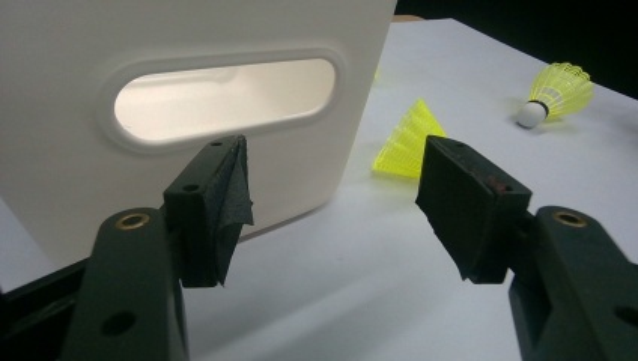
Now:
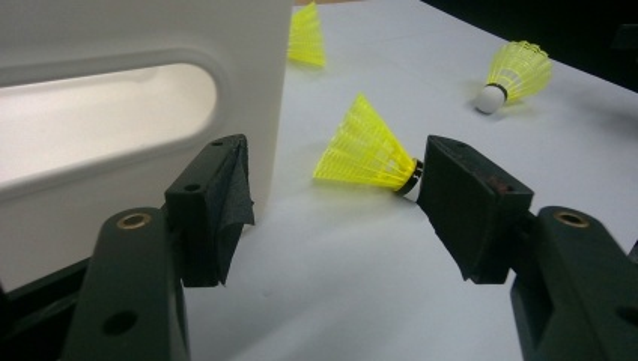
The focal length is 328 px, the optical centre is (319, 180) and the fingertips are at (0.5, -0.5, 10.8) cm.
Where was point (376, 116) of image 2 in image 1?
[433, 118]
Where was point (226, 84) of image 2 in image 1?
[343, 78]
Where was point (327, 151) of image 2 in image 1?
[384, 148]
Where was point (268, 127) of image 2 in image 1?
[357, 116]
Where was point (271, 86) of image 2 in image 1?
[367, 83]
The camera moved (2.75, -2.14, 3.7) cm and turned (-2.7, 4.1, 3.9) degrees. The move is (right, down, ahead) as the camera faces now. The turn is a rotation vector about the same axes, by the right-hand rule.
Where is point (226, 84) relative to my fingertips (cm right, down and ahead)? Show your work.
In image 1: (343, 78)
Lens distortion: small
Corrected for the turn = (343, 78) rotated by (2.7, -4.1, -3.9) degrees = (312, 60)
Disparity in x = 312 - 226 = 86 px
Pixels from centre = 312 - 319 = -7 px
Depth = (focal length * move right - pixels from centre * move ahead) / disparity = (328 * 2.75 - (-7) * 3.7) / 86 = (902 - (-25.9)) / 86 = 927.9 / 86 = 10.8 cm
Right of the camera = (x - centre x) * depth / focal length = (226 - 319) * 10.8 / 328 = -3.1 cm
Down from the camera = (y - centre y) * depth / focal length = (84 - 180) * 10.8 / 328 = -3.2 cm
Offset = (right, down, depth) - fingertips = (-3.1, -3.2, 10.8) - (0.5, -0.5, 10.8) = (-3.6, -2.7, 0.0) cm
Between the fingers? no
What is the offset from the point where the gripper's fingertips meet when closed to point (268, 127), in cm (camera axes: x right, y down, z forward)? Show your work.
In image 1: (357, 116)
Lens distortion: small
Corrected for the turn = (357, 116) rotated by (2.7, -4.1, -3.9) degrees = (329, 99)
Disparity in x = 329 - 268 = 61 px
Pixels from centre = 329 - 319 = 10 px
Depth = (focal length * move right - pixels from centre * move ahead) / disparity = (328 * 2.75 - 10 * 3.7) / 61 = (902 - 37) / 61 = 865 / 61 = 14.2 cm
Right of the camera = (x - centre x) * depth / focal length = (268 - 319) * 14.2 / 328 = -2.2 cm
Down from the camera = (y - centre y) * depth / focal length = (127 - 180) * 14.2 / 328 = -2.3 cm
Offset = (right, down, depth) - fingertips = (-2.2, -2.3, 14.2) - (0.5, -0.5, 10.8) = (-2.7, -1.8, 3.4) cm
Between the fingers? no
